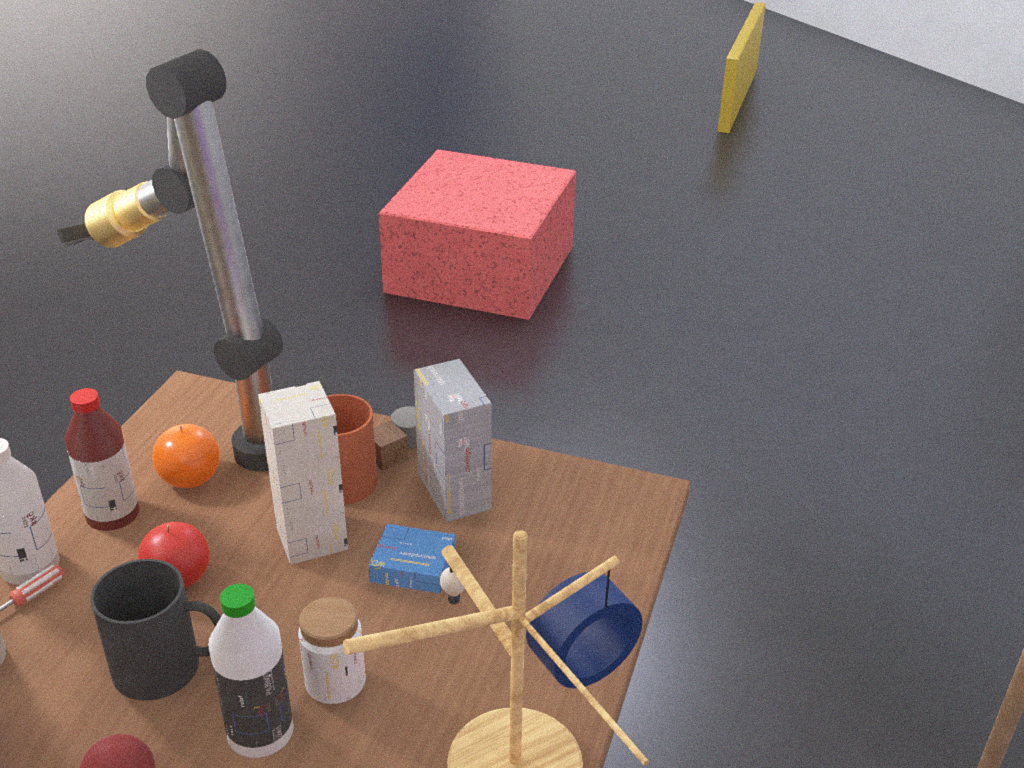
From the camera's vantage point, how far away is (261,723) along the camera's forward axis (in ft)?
3.645

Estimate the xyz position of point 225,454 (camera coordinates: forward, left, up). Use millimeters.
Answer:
(1515, 370, -91)

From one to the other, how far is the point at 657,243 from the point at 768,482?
105.6 cm

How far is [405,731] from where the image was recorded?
3.821 ft

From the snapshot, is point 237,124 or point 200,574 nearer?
point 200,574

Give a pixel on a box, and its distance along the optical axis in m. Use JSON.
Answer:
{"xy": [453, 439], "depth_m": 1.346}

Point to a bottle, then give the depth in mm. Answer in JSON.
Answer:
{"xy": [250, 676], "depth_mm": 1071}

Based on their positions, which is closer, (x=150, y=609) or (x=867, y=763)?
(x=150, y=609)

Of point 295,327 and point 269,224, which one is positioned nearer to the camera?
point 295,327

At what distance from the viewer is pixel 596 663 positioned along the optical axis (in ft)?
3.701

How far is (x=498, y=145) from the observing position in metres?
3.879

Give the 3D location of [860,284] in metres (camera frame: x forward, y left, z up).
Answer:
(3.173, -0.942, 0.269)

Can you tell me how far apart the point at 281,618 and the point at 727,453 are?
1.481 m

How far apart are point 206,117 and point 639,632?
700mm

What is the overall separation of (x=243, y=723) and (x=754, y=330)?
211.3 centimetres

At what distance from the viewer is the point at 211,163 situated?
1.274 metres

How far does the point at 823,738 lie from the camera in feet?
6.422

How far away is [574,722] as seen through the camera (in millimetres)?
1176

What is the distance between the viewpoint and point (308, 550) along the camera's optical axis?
53.17 inches
